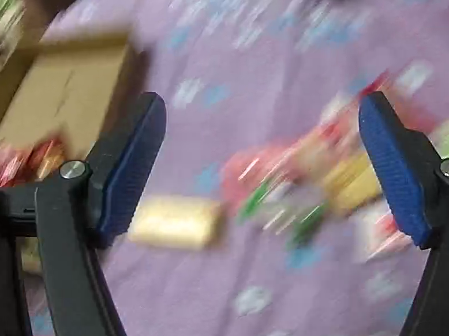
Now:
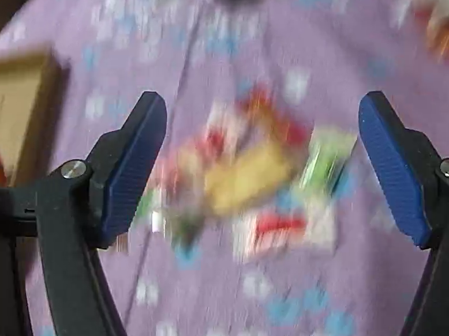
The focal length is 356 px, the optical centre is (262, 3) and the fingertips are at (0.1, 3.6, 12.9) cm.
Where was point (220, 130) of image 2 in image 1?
[337, 121]
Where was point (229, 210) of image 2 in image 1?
[350, 207]
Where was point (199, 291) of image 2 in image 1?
[316, 295]
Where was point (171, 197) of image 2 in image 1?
[282, 192]
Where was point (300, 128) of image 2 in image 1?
[422, 120]
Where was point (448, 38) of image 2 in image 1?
out of view
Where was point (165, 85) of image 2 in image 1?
[268, 71]
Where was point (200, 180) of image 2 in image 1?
[316, 173]
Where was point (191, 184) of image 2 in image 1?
[305, 178]
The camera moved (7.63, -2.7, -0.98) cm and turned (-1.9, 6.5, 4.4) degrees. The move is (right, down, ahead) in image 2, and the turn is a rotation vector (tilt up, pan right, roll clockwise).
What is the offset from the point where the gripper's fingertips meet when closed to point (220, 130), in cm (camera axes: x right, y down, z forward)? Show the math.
Match in image 1: (337, 121)
Lens distortion: too large to triangulate
Estimated depth ≈ 29.7 cm
Right of the camera ≈ -3.7 cm
Down from the camera ≈ 11.2 cm
From the fingertips = (right, down, depth) - fingertips = (-3.7, 11.2, 29.7) - (0.1, 3.6, 12.9) = (-3.8, 7.6, 16.8) cm
Is that point where the fingertips would close? no
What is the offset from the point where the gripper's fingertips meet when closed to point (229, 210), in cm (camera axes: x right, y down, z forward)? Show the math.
Match in image 1: (350, 207)
Lens distortion: too large to triangulate
Estimated depth ≈ 24.0 cm
Right of the camera ≈ -2.5 cm
Down from the camera ≈ 16.0 cm
From the fingertips = (right, down, depth) - fingertips = (-2.5, 16.0, 24.0) - (0.1, 3.6, 12.9) = (-2.6, 12.4, 11.1) cm
Is that point where the fingertips would close? no
